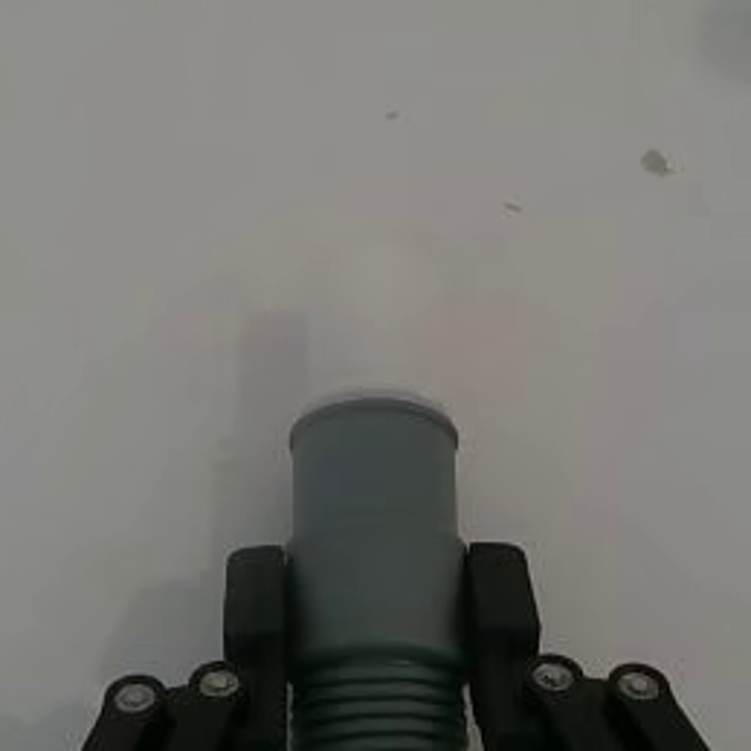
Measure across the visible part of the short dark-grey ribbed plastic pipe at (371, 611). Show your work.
Actual size ≈ 2.3 cm
Edge pixels: (296, 614), (458, 609)
Apparent size = √((458 − 296)² + (614 − 609)²) = 162 px
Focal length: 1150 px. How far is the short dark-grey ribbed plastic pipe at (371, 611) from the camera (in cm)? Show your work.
Distance = focal length × actual size / apparent size = 1150 × 2.3 / 162 = 16.3 cm
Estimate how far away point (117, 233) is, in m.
0.23
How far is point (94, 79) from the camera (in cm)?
25.3
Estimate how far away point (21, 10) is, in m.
0.26
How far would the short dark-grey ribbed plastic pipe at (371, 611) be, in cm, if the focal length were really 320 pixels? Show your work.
Distance = focal length × actual size / apparent size = 320 × 2.3 / 162 = 4.5 cm
